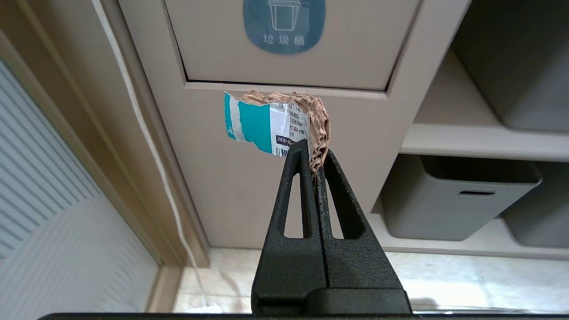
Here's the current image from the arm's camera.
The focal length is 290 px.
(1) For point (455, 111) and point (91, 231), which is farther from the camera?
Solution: point (455, 111)
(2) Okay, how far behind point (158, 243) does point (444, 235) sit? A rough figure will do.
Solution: 16 cm
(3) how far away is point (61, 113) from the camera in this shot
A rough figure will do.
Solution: 35 cm
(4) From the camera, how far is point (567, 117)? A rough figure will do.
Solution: 53 cm
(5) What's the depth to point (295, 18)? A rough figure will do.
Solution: 36 cm
